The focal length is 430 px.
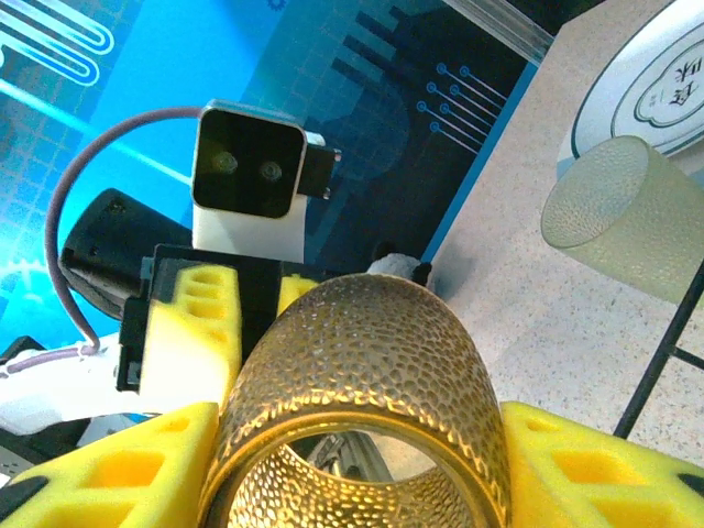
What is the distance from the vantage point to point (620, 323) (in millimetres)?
339

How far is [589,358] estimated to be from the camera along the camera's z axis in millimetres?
352

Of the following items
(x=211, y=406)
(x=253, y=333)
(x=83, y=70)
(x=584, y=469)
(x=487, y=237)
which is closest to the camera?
(x=584, y=469)

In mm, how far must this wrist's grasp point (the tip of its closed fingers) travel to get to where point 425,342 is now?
25

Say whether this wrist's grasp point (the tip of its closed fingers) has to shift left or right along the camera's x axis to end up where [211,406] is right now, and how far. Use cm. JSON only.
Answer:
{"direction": "left", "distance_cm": 3.1}

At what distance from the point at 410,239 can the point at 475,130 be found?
0.23 meters

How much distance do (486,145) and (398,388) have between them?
2.613ft

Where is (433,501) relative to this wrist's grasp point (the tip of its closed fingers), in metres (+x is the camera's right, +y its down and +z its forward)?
(0.017, 0.020, 0.008)

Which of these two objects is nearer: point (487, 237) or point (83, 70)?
point (487, 237)

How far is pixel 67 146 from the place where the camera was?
689 mm

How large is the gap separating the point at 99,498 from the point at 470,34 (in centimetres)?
86.3

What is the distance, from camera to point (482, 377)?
90 mm

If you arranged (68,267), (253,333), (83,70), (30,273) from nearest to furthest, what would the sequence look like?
1. (253,333)
2. (68,267)
3. (83,70)
4. (30,273)

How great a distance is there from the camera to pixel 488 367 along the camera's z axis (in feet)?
1.52

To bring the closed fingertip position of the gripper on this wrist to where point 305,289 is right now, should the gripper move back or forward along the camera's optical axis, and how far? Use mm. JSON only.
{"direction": "forward", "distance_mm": 72}

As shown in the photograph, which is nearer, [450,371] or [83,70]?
[450,371]

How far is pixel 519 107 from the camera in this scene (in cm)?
70.4

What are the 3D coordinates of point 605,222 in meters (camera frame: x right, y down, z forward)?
(0.142, -0.026, 0.241)

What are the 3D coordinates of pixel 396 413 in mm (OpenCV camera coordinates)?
(7, 23, 68)

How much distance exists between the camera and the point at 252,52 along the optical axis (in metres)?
0.71

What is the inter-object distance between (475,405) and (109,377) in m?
0.32

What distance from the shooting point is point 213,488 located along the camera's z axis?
7.2 cm

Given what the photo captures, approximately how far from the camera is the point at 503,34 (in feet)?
2.47

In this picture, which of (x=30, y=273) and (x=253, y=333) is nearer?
(x=253, y=333)

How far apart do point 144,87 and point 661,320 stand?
0.75 metres

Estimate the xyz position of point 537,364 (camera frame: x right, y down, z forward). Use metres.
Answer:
(0.172, 0.090, 0.402)

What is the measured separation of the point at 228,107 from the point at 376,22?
669 millimetres
